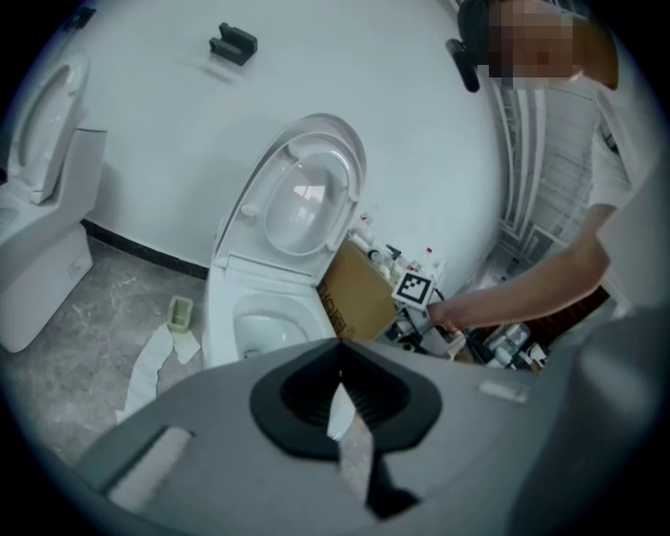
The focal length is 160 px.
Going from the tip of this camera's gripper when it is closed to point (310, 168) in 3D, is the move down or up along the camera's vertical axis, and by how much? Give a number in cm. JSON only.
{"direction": "up", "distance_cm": 36.1}

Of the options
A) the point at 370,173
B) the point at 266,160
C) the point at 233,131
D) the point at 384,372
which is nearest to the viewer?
the point at 384,372

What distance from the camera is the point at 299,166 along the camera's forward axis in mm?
428

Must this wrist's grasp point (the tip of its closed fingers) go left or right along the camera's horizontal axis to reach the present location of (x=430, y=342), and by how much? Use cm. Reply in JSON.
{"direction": "right", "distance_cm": 15.6}

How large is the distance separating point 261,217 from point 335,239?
277mm

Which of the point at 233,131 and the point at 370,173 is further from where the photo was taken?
the point at 370,173

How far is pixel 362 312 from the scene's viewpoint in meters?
0.493

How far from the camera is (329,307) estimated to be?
594 millimetres

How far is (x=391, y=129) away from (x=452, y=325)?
3.252ft

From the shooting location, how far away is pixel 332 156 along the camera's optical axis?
41.0cm

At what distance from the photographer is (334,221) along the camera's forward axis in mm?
556

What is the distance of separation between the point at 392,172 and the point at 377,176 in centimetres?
11.4

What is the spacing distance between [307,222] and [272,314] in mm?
352

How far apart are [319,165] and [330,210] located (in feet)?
0.522

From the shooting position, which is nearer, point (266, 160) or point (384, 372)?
point (384, 372)

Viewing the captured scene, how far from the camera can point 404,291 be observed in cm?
28.1

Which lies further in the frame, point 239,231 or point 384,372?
point 239,231

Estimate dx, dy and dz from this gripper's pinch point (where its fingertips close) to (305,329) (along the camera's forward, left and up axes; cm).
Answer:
(41.6, 12.0, -17.5)

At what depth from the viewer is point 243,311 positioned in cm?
42.3

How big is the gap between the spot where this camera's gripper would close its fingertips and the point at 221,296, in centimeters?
36.7

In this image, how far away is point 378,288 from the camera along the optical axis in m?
0.488

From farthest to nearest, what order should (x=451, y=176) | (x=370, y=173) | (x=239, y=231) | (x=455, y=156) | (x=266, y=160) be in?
(x=451, y=176) → (x=455, y=156) → (x=370, y=173) → (x=239, y=231) → (x=266, y=160)

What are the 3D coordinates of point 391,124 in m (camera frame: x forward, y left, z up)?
(0.680, -0.301, 0.785)

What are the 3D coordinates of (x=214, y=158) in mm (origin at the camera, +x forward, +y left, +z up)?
(486, 515, 445)

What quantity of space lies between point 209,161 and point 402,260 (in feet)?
3.676

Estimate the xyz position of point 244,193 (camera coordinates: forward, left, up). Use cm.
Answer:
(33.6, 22.8, 17.6)

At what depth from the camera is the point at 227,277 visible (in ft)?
1.247
